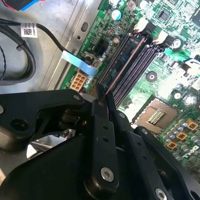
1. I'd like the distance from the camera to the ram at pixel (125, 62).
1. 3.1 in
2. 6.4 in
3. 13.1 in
2
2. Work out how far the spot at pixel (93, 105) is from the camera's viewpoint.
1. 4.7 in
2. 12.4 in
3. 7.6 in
1
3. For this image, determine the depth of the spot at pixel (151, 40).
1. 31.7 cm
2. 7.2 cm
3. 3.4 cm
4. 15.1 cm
4
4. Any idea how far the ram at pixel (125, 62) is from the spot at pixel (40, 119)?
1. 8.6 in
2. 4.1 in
2
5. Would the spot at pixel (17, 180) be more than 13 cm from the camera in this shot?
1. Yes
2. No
2
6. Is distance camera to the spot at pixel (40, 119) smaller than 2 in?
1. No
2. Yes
1
